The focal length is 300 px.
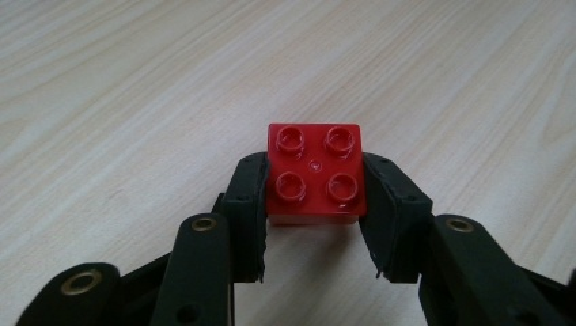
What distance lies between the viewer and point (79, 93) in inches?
5.50

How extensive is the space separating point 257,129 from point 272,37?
0.056 m

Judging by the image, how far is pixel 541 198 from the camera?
4.78 inches

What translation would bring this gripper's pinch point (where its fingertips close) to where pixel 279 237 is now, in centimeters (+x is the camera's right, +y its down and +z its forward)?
(-1.3, 2.1, 0.1)

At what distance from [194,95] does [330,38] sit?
2.98 inches

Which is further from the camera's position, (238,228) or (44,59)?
(44,59)

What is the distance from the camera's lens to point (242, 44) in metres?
0.152

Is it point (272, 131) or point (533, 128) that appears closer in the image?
point (272, 131)

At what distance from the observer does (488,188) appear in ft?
0.404

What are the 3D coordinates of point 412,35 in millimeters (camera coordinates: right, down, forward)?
(66, -67, 155)

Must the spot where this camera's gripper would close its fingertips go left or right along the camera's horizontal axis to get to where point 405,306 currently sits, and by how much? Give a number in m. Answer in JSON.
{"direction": "right", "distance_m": 0.033}

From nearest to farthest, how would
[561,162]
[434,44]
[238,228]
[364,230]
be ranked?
[238,228] → [364,230] → [561,162] → [434,44]

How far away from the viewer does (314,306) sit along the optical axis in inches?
4.14

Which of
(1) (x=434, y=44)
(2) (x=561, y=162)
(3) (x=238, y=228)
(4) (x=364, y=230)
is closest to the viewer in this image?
(3) (x=238, y=228)

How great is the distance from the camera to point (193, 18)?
0.522 feet

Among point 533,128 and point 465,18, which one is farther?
point 465,18

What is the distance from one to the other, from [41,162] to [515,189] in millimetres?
202

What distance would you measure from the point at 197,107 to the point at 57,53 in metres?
0.082

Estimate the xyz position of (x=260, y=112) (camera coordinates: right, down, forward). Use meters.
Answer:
(-0.013, -0.024, 0.137)

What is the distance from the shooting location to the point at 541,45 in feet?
0.505

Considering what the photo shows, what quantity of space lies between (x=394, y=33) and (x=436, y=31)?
23 millimetres

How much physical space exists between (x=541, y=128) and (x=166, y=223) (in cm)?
17.0

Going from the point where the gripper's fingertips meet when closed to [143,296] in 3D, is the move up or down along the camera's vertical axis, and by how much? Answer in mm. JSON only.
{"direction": "down", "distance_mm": 22}

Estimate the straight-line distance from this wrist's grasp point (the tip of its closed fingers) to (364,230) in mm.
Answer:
28

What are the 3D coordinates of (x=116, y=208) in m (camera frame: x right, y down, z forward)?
(-0.069, 0.018, 0.118)

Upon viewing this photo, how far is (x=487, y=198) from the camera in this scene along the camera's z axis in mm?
121

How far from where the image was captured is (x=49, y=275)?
0.357ft
